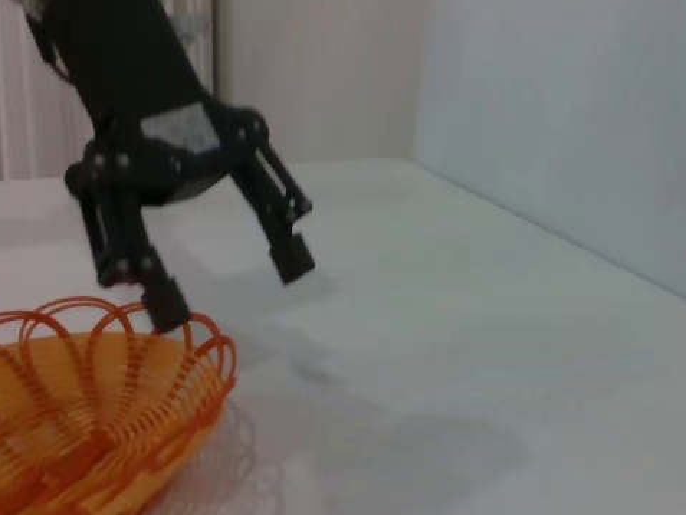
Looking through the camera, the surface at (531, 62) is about 66.5 centimeters away.
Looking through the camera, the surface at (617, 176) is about 59.1 centimeters away.
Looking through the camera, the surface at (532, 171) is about 67.6 centimeters away.
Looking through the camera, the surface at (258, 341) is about 46.1 centimeters away.
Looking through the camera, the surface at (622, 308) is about 52.6 centimeters away.
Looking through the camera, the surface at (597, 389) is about 42.9 centimeters away.
